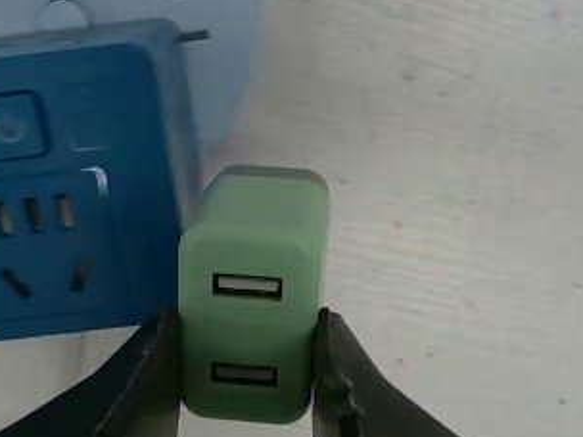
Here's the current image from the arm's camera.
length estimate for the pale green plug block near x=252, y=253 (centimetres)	5
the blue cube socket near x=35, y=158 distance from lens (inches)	6
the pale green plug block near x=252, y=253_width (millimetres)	26
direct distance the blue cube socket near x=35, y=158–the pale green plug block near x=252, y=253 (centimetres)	5
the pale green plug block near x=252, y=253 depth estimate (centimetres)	13
